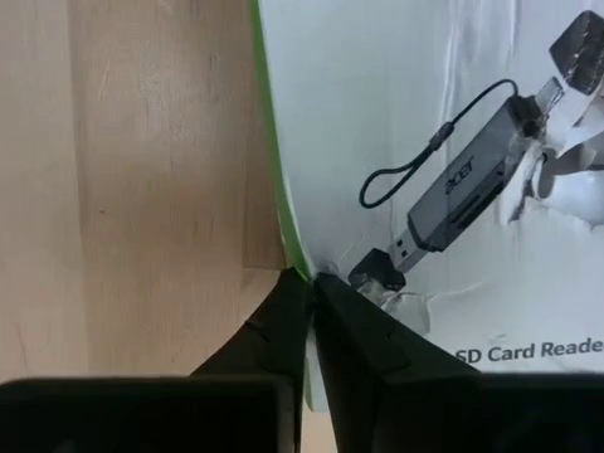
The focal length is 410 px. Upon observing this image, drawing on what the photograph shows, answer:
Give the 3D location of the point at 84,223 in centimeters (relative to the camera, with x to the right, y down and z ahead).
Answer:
(-4.9, -0.1, 9.0)

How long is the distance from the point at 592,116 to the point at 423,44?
0.136 ft

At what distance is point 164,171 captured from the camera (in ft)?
0.284

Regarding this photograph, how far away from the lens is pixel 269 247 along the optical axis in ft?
0.311

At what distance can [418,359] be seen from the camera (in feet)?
0.209

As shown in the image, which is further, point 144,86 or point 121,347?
point 121,347

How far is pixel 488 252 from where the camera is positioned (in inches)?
3.90

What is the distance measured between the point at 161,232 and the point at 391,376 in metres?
0.059

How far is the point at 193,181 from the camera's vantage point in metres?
0.088

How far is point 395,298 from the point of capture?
0.101 m

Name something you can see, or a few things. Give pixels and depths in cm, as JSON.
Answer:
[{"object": "flat white printed packet", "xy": [381, 113], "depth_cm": 8.8}]

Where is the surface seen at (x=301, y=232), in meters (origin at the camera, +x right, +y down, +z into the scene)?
(0.000, 0.001, 0.094)

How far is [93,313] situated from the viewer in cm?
9.8

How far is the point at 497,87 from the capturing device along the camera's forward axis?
0.289ft

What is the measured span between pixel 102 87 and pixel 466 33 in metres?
0.074
